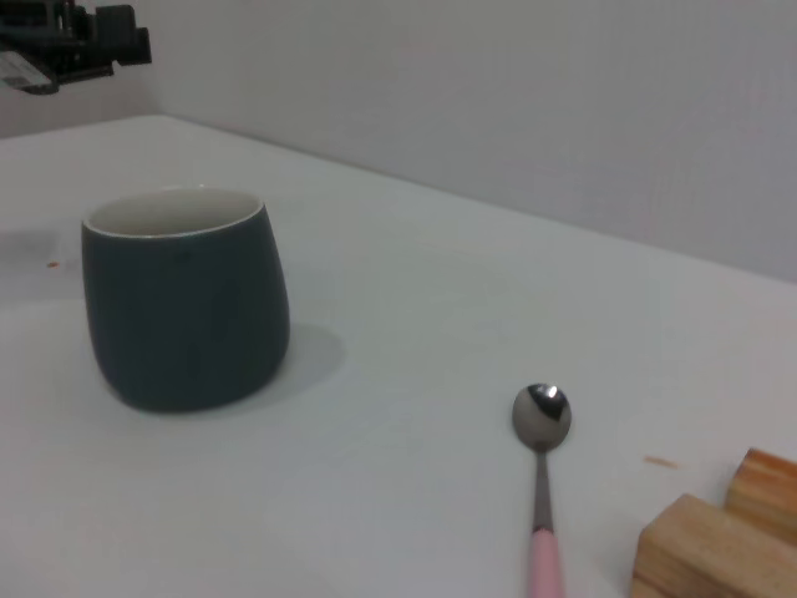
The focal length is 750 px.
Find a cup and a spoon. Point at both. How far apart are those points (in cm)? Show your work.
Cup: at (188, 300), depth ≈ 32.8 cm
Spoon: at (542, 425), depth ≈ 32.1 cm
Offset across the image ≈ 16.1 cm
Depth offset = 32.8 - 32.1 = 0.7 cm
Distance = √(offset across the image² + depth offset²) = √(16.1² + 0.7²) = 16.1 cm
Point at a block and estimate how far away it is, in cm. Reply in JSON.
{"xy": [710, 548], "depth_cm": 23.0}
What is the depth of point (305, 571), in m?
0.263
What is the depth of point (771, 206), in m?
0.453
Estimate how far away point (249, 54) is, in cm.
78.7
